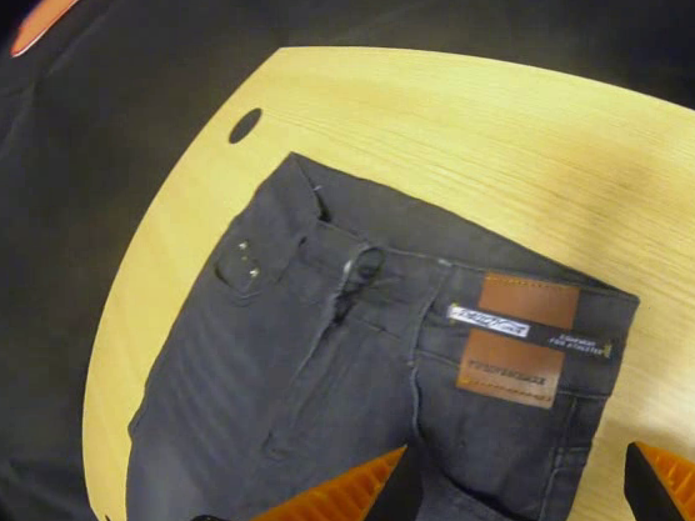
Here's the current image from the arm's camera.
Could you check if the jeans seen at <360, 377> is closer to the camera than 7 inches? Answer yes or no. No.
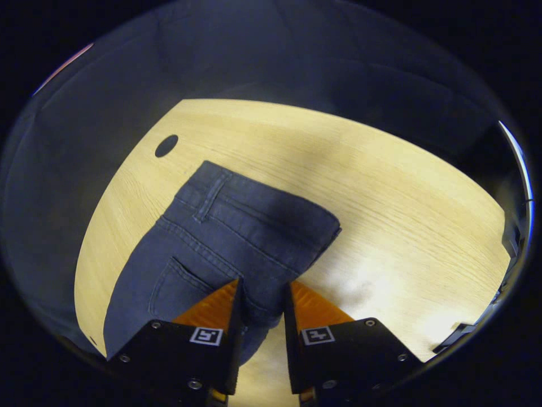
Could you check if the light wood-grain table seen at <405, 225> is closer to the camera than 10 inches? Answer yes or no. Yes.
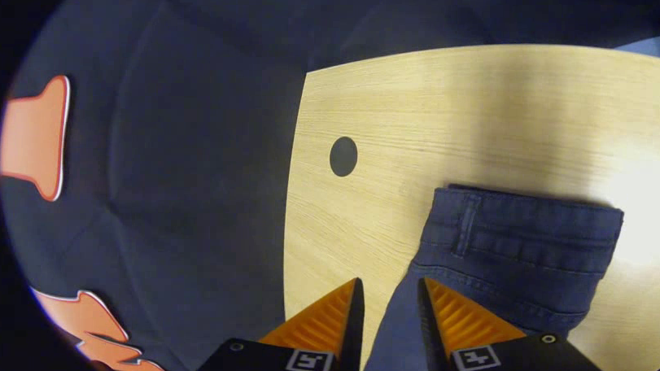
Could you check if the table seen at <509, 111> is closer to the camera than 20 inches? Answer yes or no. Yes.
